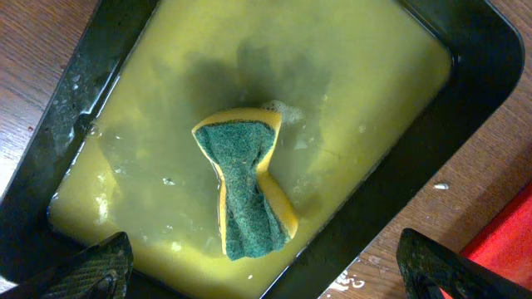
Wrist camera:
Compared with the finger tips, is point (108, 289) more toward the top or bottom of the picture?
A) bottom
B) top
A) bottom
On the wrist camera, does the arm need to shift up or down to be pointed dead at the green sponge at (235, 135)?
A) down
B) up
B) up
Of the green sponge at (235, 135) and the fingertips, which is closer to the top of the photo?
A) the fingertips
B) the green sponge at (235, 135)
B) the green sponge at (235, 135)
